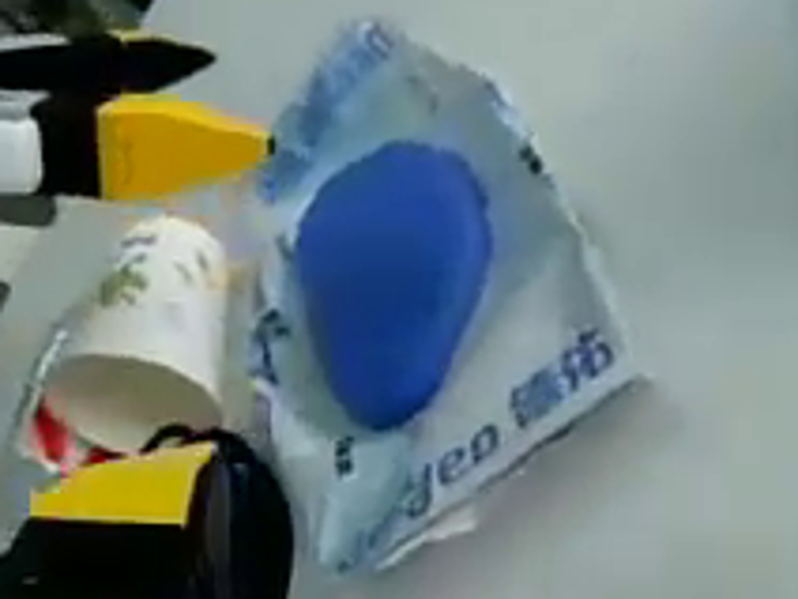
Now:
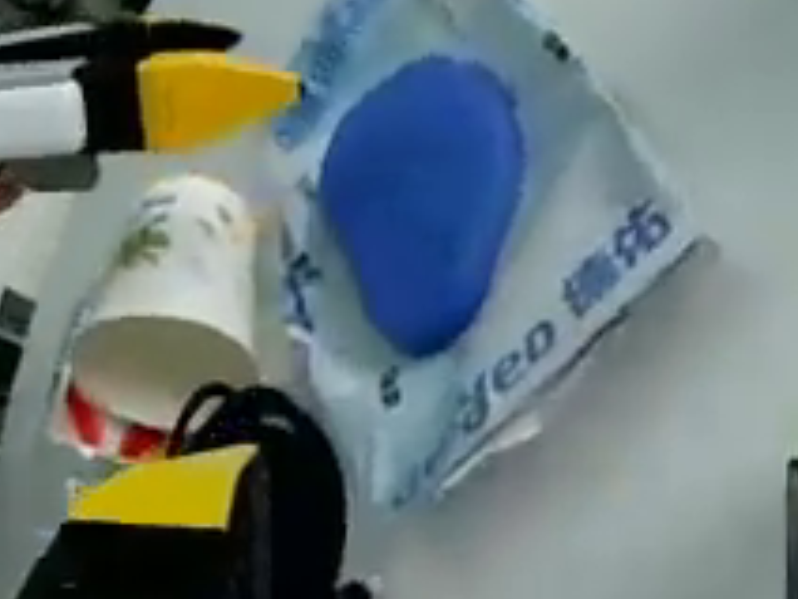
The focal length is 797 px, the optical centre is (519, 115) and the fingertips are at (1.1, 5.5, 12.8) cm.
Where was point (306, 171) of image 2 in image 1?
[285, 229]
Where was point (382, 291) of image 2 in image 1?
[342, 365]
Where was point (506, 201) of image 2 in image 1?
[467, 298]
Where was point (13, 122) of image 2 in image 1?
out of view
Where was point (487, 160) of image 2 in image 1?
[455, 253]
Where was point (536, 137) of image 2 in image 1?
[504, 239]
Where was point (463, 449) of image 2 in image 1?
[405, 531]
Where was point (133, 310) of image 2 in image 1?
[106, 349]
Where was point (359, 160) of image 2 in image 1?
[332, 232]
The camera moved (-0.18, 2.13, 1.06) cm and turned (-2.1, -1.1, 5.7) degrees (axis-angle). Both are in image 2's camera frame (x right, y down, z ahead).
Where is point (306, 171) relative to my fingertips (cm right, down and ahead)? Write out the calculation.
Match in image 1: (285, 229)
Lens distortion: too large to triangulate
Depth ≈ 28.7 cm
Right of the camera ≈ -7.9 cm
Down from the camera ≈ 2.1 cm
Offset = (right, down, depth) − fingertips = (-7.9, 2.1, 28.7) − (1.1, 5.5, 12.8) = (-9.0, -3.4, 15.9) cm
Is that point where the fingertips would close? no
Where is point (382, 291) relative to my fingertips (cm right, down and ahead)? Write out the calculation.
Match in image 1: (342, 365)
Lens distortion: too large to triangulate
Depth ≈ 21.6 cm
Right of the camera ≈ -3.8 cm
Down from the camera ≈ 4.9 cm
Offset = (right, down, depth) − fingertips = (-3.8, 4.9, 21.6) − (1.1, 5.5, 12.8) = (-4.9, -0.6, 8.8) cm
Is that point where the fingertips would close? no
